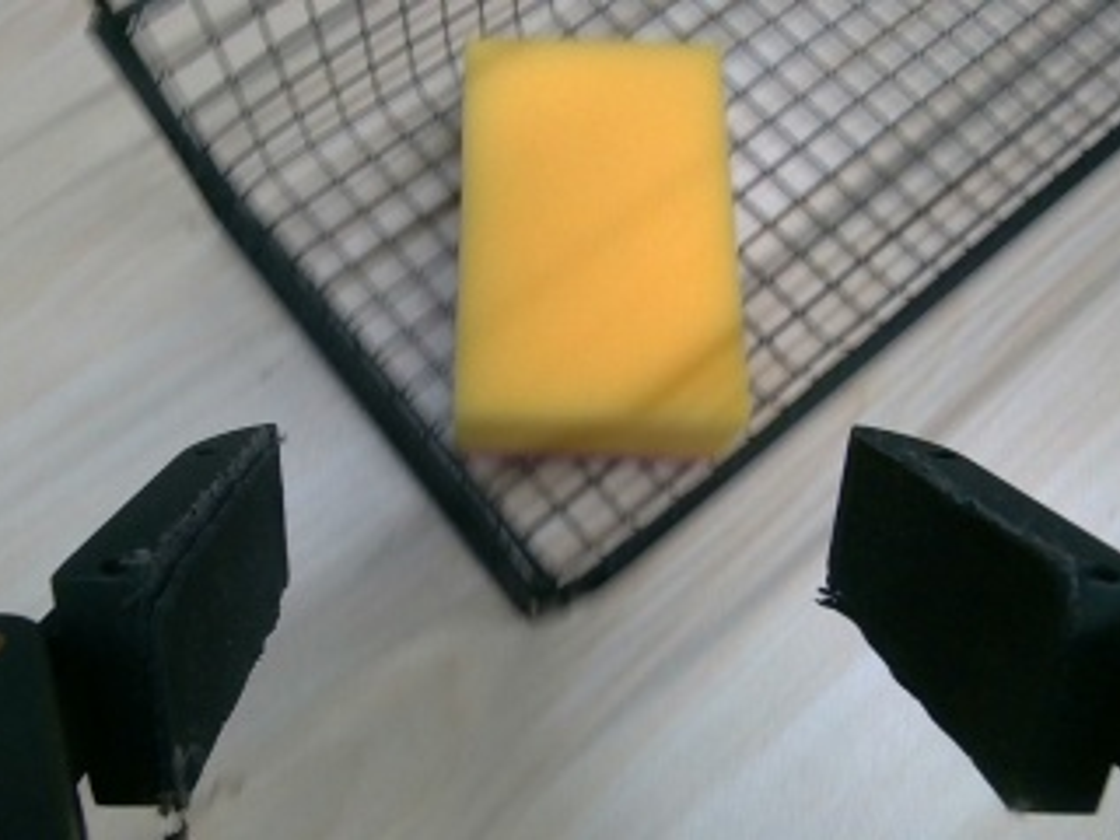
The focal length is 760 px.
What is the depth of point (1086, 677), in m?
0.064
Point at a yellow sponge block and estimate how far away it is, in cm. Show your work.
Pixel: (600, 292)
Opposite edges: (463, 248), (733, 248)
Size in pixels = 733 - 463 = 270 px
True size ≈ 6.6 cm
Distance from the camera = focal length · true size / size in pixels = 760 · 6.6 / 270 = 18.6 cm
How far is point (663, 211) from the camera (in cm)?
18.7
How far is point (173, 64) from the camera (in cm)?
23.7
